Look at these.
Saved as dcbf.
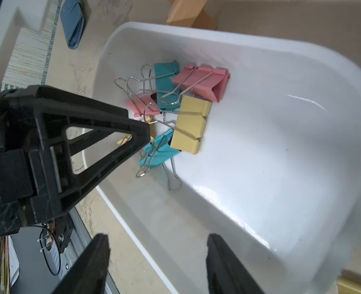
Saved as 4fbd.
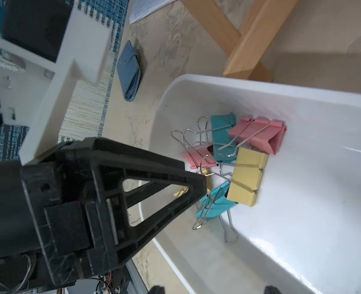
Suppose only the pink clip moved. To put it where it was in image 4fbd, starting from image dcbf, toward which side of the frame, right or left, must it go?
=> Right.
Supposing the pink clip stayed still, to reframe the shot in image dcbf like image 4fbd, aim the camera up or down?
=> Up.
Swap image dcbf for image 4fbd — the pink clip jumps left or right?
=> Right.
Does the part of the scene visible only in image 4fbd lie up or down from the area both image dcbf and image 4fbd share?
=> Up.
